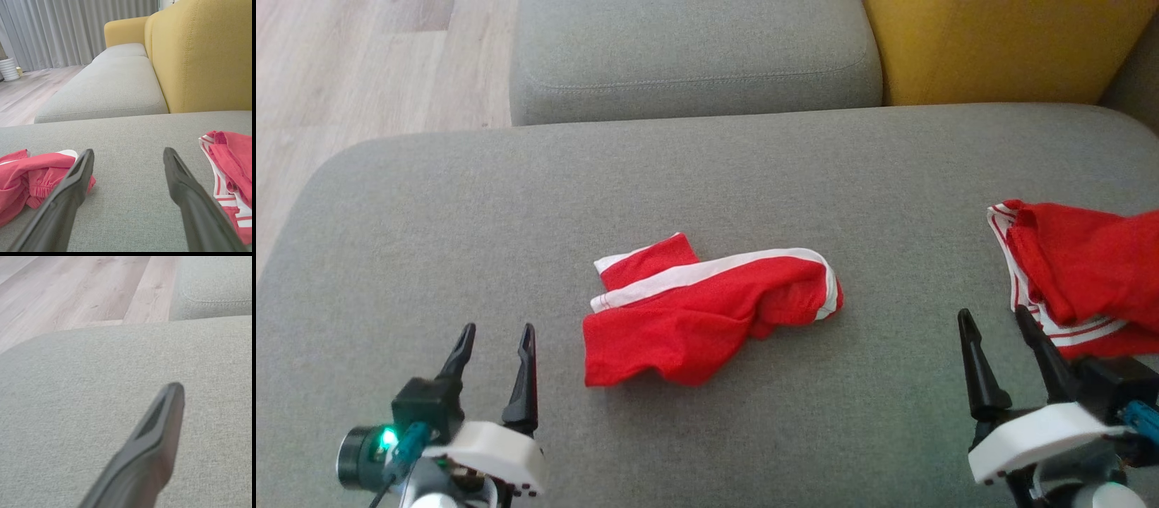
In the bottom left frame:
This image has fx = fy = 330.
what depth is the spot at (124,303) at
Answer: About 1.53 metres.
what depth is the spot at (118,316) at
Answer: About 1.42 metres.
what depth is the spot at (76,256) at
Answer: About 2.24 metres.
